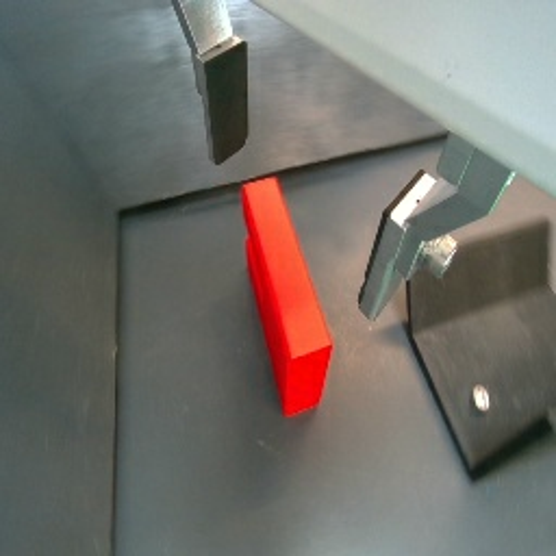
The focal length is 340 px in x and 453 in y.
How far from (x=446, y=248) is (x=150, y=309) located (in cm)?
21.2

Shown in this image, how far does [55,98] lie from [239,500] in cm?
27.1

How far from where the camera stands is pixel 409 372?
235mm

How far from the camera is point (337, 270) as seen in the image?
10.84 inches

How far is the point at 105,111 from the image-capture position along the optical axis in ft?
0.925

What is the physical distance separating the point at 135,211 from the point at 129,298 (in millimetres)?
71

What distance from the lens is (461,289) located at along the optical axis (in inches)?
9.56

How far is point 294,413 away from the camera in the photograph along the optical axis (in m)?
0.222

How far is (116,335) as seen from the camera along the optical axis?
240 millimetres

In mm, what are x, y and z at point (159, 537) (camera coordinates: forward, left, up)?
(189, 63, -109)

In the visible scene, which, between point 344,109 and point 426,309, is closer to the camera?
point 426,309

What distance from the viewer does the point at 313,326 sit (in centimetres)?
17.8

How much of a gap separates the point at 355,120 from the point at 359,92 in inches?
0.79

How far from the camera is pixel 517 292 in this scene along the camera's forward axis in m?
0.253

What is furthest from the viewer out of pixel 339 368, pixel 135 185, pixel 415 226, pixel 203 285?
pixel 135 185

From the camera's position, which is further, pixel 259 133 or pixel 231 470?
pixel 259 133

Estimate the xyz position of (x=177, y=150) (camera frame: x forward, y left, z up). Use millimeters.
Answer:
(296, 82, 85)

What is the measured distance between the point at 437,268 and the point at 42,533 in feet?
0.637

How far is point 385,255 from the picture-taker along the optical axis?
0.373 ft

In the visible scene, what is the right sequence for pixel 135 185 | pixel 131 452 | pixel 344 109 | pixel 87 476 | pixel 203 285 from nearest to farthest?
pixel 87 476
pixel 131 452
pixel 203 285
pixel 135 185
pixel 344 109

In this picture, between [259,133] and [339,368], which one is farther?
[259,133]

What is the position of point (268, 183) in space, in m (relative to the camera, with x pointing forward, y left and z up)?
(0.228, 0.002, 0.049)

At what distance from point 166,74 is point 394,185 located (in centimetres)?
21.8
